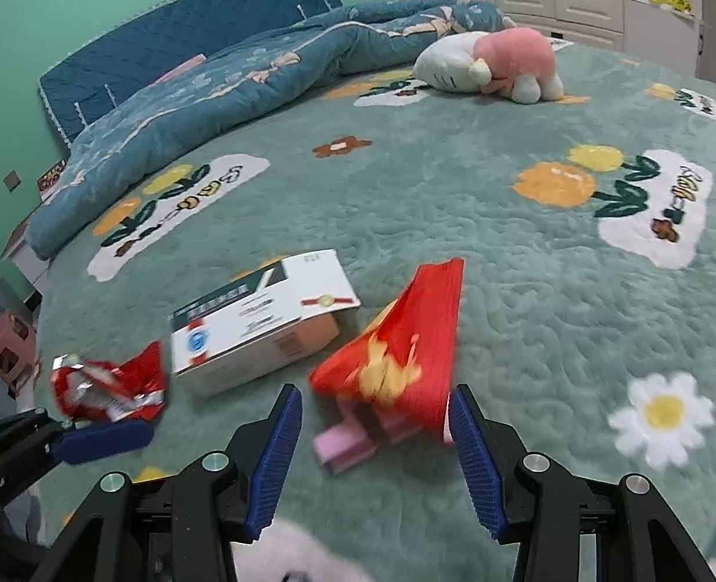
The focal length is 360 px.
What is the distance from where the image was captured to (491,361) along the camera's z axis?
21.6 centimetres

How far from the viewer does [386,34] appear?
2.542 ft

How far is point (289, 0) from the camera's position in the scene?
5.211ft

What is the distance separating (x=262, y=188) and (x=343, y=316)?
0.28 meters

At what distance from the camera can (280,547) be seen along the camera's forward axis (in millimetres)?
166

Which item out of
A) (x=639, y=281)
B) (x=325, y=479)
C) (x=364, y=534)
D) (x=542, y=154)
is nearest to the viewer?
(x=364, y=534)

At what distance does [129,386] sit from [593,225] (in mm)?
430

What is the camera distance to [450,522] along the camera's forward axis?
157mm

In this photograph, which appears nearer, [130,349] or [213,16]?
[130,349]

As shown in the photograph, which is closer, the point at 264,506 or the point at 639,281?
the point at 264,506

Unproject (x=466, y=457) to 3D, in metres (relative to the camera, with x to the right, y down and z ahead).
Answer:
(0.030, 0.046, 0.089)

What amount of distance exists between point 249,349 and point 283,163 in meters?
0.36

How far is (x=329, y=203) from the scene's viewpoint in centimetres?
40.0

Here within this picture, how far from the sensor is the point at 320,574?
0.493ft

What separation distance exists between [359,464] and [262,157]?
0.51 metres

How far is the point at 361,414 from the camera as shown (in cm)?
19.6

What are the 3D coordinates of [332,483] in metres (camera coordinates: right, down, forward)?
(-0.016, 0.113, 0.192)

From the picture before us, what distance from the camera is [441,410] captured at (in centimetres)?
14.2

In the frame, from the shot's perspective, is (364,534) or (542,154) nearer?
(364,534)

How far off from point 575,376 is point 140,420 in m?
0.26

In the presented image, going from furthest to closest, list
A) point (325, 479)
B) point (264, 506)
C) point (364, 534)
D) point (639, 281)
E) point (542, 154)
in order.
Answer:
1. point (542, 154)
2. point (639, 281)
3. point (325, 479)
4. point (364, 534)
5. point (264, 506)

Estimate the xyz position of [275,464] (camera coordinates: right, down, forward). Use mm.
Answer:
(-22, 45, 85)

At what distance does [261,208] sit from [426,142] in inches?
9.24
